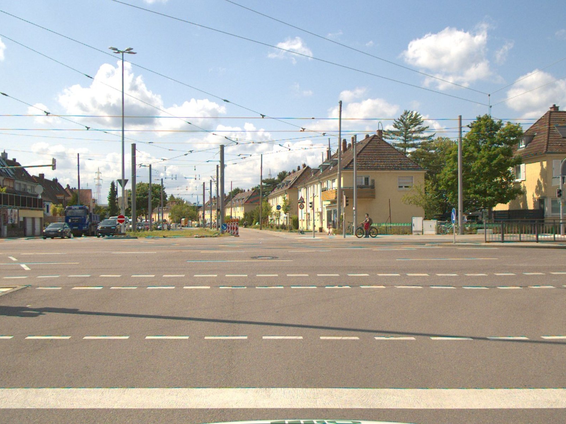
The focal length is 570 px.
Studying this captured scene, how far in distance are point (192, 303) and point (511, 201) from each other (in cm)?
4681

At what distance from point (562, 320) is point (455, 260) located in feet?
26.2

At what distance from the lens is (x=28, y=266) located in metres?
15.4

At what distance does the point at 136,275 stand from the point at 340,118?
4346cm

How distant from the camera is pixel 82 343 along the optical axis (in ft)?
21.5

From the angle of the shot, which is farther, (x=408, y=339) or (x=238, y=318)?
(x=238, y=318)

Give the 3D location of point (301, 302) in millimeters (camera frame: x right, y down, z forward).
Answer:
(309, 1433, 9447)

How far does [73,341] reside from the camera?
21.9 feet

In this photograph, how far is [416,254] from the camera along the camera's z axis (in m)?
17.9

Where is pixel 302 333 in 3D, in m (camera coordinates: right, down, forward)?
(0.25, 1.47, 7.22)

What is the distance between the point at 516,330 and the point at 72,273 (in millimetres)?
9999

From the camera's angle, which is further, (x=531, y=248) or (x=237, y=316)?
(x=531, y=248)

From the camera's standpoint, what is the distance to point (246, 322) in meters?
7.87

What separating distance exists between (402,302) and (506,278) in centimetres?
433

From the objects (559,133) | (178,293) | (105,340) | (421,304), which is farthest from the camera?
(559,133)

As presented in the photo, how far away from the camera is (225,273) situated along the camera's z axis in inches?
522

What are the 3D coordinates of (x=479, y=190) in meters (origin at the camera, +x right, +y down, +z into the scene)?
(16.02, -1.64, 46.48)

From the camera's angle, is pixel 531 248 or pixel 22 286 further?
pixel 531 248

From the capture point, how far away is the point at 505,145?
43435 mm

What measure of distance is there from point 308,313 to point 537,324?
3255mm

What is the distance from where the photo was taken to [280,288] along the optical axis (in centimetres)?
1099

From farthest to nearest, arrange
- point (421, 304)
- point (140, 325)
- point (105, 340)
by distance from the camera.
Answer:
point (421, 304)
point (140, 325)
point (105, 340)

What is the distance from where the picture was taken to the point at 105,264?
1546 centimetres
